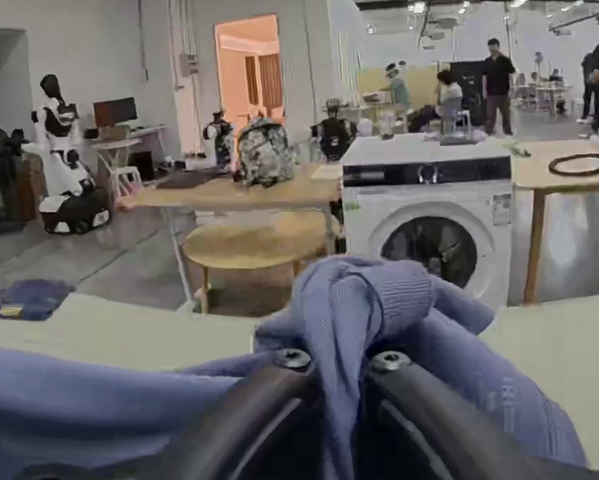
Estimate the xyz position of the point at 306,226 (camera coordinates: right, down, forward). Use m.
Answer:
(0.036, -0.068, 2.016)

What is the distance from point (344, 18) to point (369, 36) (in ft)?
3.92

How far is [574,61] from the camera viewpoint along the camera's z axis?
20.630ft

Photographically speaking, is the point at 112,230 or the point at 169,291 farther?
the point at 112,230

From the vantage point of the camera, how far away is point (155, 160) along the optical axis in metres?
5.93

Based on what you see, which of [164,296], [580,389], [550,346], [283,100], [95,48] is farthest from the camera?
[283,100]

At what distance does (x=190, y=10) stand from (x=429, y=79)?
4402 mm

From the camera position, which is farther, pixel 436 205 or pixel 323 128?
pixel 323 128

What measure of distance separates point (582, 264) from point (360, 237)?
1.69 meters

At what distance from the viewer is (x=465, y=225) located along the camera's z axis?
130.3 centimetres

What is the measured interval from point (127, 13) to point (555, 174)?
670.3cm

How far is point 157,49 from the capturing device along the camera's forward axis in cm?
566.0

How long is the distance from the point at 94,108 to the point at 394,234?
16.502 ft

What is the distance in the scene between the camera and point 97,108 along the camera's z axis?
192.07 inches

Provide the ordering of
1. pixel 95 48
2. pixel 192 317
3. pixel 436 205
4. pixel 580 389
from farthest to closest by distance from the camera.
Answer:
1. pixel 95 48
2. pixel 436 205
3. pixel 192 317
4. pixel 580 389

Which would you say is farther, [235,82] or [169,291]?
[235,82]

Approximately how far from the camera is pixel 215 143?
3.63 m

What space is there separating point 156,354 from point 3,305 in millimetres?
584

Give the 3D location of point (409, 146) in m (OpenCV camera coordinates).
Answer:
(0.427, -0.358, 1.478)

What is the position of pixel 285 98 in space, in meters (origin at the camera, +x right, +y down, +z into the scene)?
(-0.259, -2.275, 6.218)

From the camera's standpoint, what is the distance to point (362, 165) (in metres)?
1.31

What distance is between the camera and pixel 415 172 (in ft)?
4.15

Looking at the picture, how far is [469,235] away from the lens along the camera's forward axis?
4.356 ft
